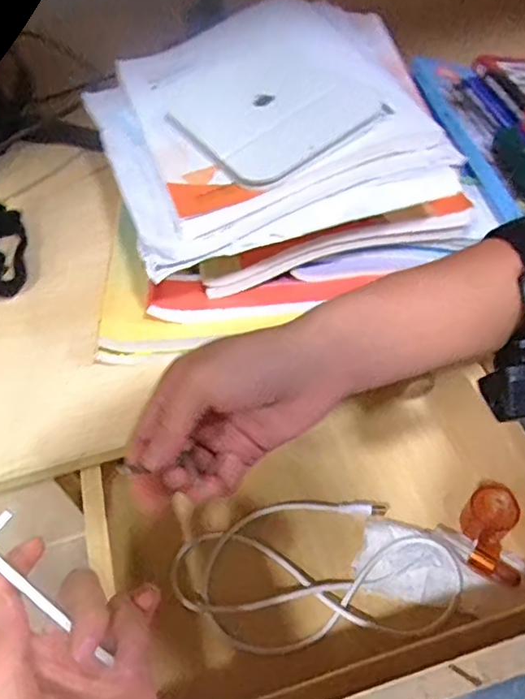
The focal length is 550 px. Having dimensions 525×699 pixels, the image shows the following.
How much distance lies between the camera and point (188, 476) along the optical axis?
0.300 meters

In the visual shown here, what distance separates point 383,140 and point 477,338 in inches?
5.86

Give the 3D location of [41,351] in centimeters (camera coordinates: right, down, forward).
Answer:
(-17.2, 0.2, 42.7)

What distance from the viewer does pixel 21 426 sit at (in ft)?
1.291

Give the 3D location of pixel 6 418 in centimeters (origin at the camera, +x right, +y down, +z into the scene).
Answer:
(-18.7, 5.0, 39.8)

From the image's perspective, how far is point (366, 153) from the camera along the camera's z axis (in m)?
0.359

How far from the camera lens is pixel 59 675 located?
27.7 centimetres

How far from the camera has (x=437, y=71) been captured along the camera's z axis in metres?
0.556

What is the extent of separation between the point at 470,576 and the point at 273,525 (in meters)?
0.163

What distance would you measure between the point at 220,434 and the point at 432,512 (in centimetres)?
25.4

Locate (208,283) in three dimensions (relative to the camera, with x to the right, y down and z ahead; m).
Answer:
(-0.040, -0.049, 0.403)

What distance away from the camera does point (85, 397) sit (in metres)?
0.402

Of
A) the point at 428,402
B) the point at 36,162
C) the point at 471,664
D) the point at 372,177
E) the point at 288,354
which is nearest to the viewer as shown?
the point at 288,354

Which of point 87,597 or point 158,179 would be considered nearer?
point 87,597

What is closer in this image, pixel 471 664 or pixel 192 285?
pixel 471 664

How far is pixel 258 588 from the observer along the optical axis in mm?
461

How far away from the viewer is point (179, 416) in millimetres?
285

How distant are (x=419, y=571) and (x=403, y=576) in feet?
0.044

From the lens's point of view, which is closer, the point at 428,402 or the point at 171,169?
the point at 171,169

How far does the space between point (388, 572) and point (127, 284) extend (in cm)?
31.1

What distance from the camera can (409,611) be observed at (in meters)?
0.437

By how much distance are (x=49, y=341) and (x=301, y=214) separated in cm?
22.3

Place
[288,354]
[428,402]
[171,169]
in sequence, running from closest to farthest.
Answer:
[288,354]
[171,169]
[428,402]
